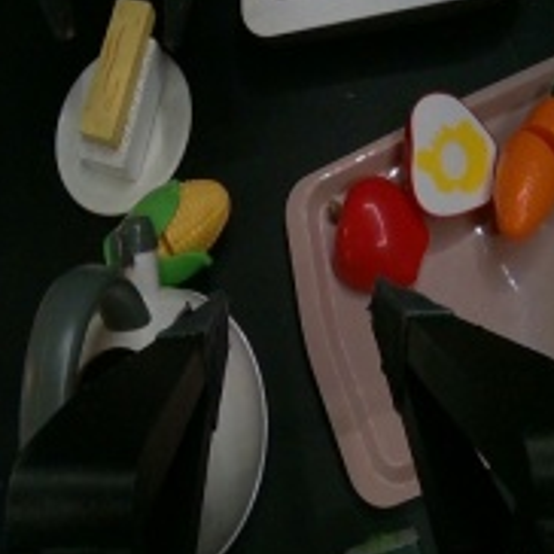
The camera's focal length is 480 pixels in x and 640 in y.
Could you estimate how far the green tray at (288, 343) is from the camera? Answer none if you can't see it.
none
Tell me the distance between the camera and the pink tray at (543, 290). Answer none if you can't see it.
around 0.27 metres
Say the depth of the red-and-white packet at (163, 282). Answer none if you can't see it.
none
